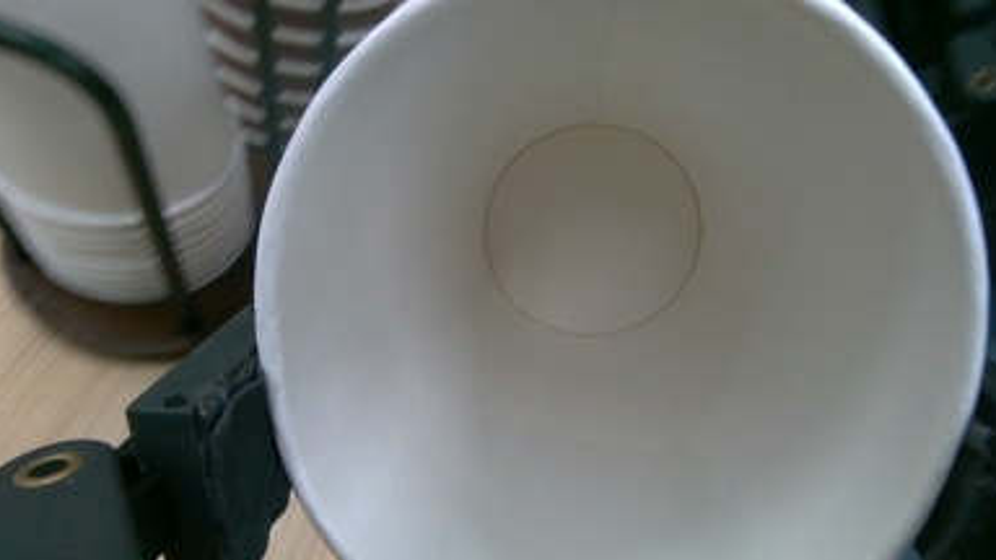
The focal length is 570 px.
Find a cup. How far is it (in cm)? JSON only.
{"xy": [603, 322], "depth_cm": 14.3}
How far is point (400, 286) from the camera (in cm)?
10.0
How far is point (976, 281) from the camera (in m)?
0.065
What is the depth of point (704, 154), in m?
0.105
